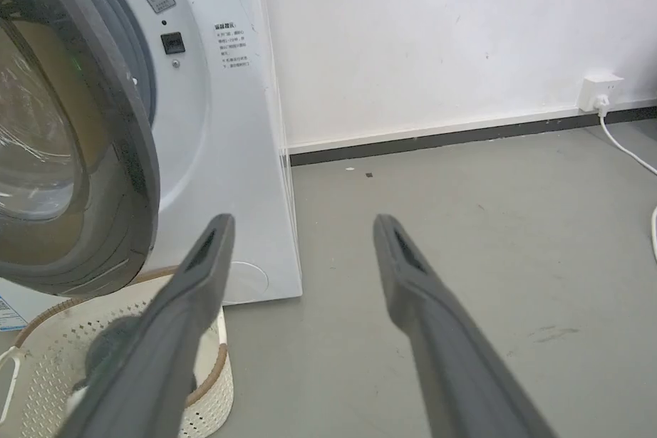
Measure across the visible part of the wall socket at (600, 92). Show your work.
True span ≈ 9.5 cm
Edges: (581, 87), (615, 97)
Span in pixels = √((615 − 581)² + (97 − 87)²) = 35 px
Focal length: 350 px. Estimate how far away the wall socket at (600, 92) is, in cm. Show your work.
Depth = focal length × true span ÷ span in pixels = 350 × 9.5 ÷ 35 = 95.0 cm
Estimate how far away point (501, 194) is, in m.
0.859
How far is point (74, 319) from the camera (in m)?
0.550
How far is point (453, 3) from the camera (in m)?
0.840
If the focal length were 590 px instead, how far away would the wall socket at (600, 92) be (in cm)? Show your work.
Depth = focal length × true span ÷ span in pixels = 590 × 9.5 ÷ 35 = 160.1 cm
